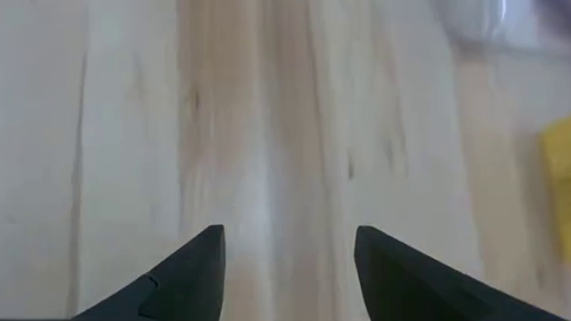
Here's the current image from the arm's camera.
Guess how far the surface at (144, 11) is from the lens. No need to be exact. Reply in plain English.
It's roughly 20 centimeters from the lens.
Which has more distance from the camera: the surface at (132, 20) or the surface at (521, 181)? Reply in plain English.
The surface at (521, 181), I'd say.
Is it the surface at (215, 158) or the surface at (80, 194) that's closer to the camera? Reply in plain English.
Going with the surface at (80, 194).
